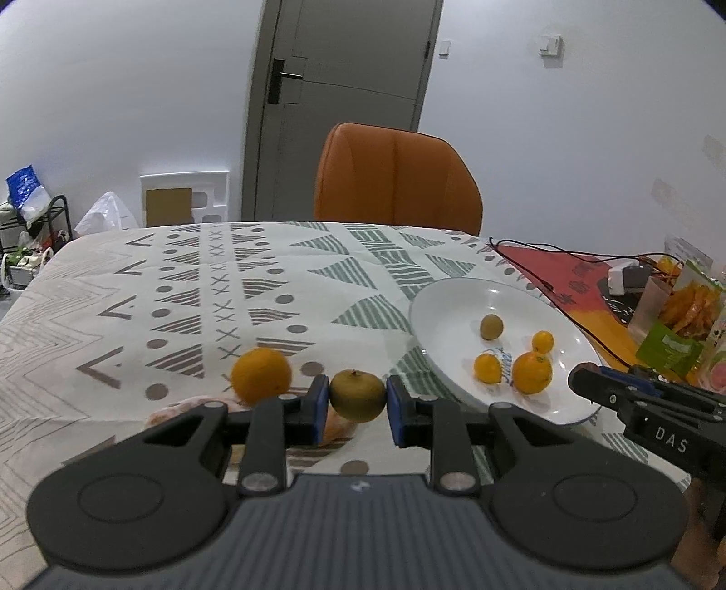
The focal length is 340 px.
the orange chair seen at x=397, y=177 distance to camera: 83.2 cm
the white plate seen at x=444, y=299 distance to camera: 34.6 cm
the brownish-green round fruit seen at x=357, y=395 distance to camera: 13.1 cm
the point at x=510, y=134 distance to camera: 107.9 cm
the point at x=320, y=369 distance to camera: 27.3 cm
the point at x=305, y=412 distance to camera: 10.1 cm
